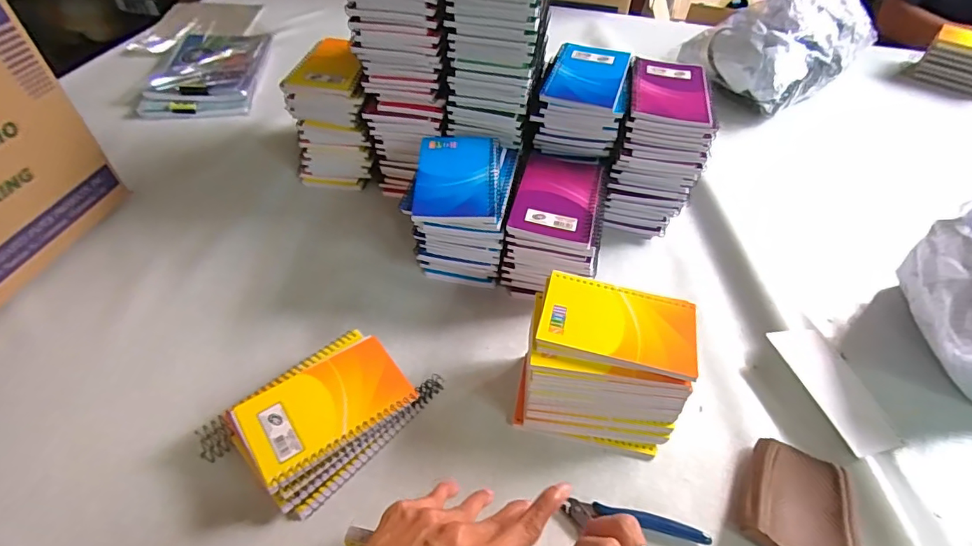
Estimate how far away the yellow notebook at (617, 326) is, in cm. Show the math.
Endpoints: (542, 309), (697, 341)
Physical size ~ 13.6 cm
Size in the image = sqrt((697 - 542)**2 + (341 - 309)**2) = 158 px
Focal length ~ 490 px
Depth = focal length * physical size / size in the image = 490 * 13.6 / 158 = 42.2 cm
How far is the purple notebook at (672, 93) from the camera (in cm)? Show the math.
Endpoints: (630, 90), (711, 101)
Physical size ~ 9.1 cm
Size in the image = sqrt((711 - 630)**2 + (101 - 90)**2) = 82 px
Depth = focal length * physical size / size in the image = 490 * 9.1 / 82 = 54.4 cm
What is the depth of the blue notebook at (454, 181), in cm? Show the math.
Endpoints: (454, 137), (454, 222)
Physical size ~ 8.9 cm
Size in the image = 222 - 137 = 85 px
Depth = focal length * physical size / size in the image = 490 * 8.9 / 85 = 51.3 cm
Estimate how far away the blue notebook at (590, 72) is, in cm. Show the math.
Endpoints: (549, 70), (623, 82)
Physical size ~ 8.6 cm
Size in the image = sqrt((623 - 549)**2 + (82 - 70)**2) = 75 px
Depth = focal length * physical size / size in the image = 490 * 8.6 / 75 = 56.2 cm
